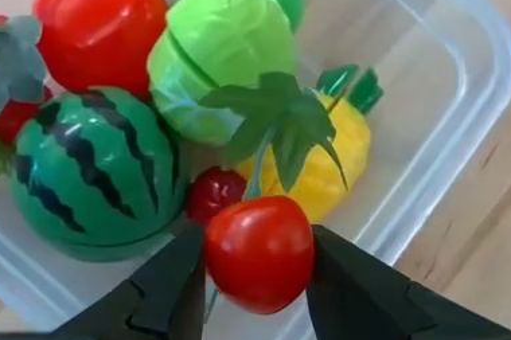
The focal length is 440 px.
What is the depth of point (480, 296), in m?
0.203
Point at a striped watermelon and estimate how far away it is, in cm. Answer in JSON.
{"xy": [92, 168], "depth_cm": 13.0}
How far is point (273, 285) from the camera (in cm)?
9.0
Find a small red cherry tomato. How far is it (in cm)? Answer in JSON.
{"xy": [258, 250], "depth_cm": 8.9}
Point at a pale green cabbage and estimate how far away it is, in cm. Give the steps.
Location: (219, 58)
Edge pixels: (161, 113), (274, 0)
Apparent span = sqrt((274 - 161)^2 + (113 - 0)^2) = 160 px
Real span: about 4.9 cm
Distance = focal length * real span / apparent span = 440 * 4.9 / 160 = 13.5 cm
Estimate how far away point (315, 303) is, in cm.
9.4
